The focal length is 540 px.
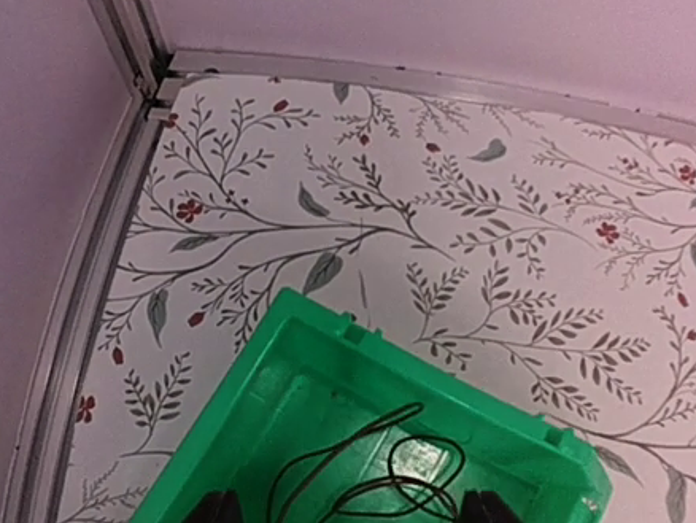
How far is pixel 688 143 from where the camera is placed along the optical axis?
0.34 m

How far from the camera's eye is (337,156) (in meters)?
0.33

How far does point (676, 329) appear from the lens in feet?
0.95

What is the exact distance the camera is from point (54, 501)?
0.856 feet

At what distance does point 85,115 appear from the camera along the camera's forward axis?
34.3 cm

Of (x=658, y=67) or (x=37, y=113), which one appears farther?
(x=658, y=67)

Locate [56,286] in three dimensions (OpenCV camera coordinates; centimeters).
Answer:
(-20.1, 1.9, 33.7)

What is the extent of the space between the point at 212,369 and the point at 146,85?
0.771 ft

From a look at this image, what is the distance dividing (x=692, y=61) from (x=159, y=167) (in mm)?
375

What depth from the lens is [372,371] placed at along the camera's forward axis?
0.22 metres

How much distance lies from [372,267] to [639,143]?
0.21 meters

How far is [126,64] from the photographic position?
376mm

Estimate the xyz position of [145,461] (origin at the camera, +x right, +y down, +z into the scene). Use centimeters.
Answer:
(-10.7, 10.7, 26.1)

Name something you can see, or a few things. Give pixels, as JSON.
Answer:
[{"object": "green bin", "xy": [262, 385]}]

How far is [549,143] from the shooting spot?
34.0cm

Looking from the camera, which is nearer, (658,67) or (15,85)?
(15,85)

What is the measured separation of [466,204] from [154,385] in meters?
0.21

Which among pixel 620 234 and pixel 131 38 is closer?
pixel 620 234
